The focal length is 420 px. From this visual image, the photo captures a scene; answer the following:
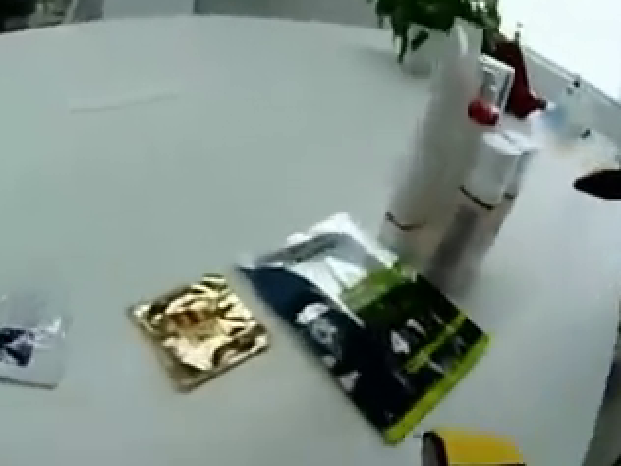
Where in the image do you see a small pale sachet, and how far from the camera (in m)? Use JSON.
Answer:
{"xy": [14, 343], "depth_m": 0.180}

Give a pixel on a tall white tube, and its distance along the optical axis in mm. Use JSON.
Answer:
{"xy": [433, 146], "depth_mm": 275}

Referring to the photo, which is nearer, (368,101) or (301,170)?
(301,170)

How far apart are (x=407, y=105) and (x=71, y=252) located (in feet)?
2.074

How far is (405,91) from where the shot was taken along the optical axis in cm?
79.6

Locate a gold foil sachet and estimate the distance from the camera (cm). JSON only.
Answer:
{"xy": [199, 331], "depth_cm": 22.8}

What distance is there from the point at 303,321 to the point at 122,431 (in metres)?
0.125

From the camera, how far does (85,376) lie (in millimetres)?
182

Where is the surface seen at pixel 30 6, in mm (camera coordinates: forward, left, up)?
(2133, 1835, 1667)

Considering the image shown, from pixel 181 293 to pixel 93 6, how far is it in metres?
2.794

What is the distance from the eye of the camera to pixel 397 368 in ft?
0.797

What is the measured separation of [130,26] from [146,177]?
69.7 cm

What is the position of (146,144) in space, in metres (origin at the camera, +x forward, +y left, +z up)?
(0.382, 0.158, 0.089)

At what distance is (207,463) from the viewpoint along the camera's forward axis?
0.554 ft

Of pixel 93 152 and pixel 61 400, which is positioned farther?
pixel 93 152

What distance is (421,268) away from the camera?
31.8 centimetres

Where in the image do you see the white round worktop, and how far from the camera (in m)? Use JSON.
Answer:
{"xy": [144, 132], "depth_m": 0.401}

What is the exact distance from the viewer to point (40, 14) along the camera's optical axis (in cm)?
222.5

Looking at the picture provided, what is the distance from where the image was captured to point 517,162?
0.281 m

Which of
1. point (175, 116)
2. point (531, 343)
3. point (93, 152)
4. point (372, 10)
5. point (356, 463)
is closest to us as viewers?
point (356, 463)

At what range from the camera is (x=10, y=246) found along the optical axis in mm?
232
